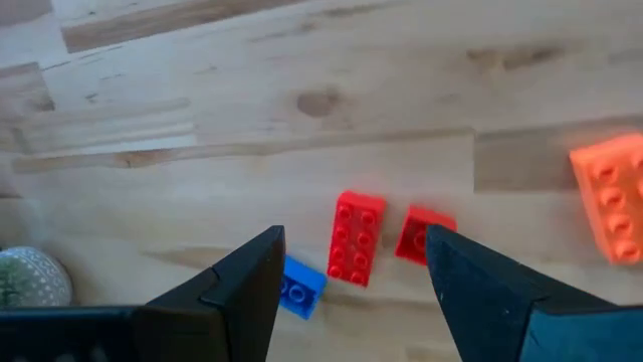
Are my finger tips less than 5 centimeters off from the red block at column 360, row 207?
No.
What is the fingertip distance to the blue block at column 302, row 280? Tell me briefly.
Something like 16.1 centimeters.
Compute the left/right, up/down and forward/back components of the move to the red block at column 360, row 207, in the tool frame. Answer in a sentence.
The hand-frame displacement from the fingertips to the red block at column 360, row 207 is 1.1 centimeters right, 3.8 centimeters down and 10.6 centimeters forward.
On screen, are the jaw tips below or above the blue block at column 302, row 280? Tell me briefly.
In the 2D image, the jaw tips are above the blue block at column 302, row 280.
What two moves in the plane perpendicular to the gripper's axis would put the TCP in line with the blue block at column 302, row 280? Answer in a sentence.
It's 3.0 centimeters left and 10.6 centimeters down in the gripper's frame.
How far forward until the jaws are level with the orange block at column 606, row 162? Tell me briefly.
Approx. 6.7 centimeters.
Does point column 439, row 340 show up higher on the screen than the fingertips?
No.
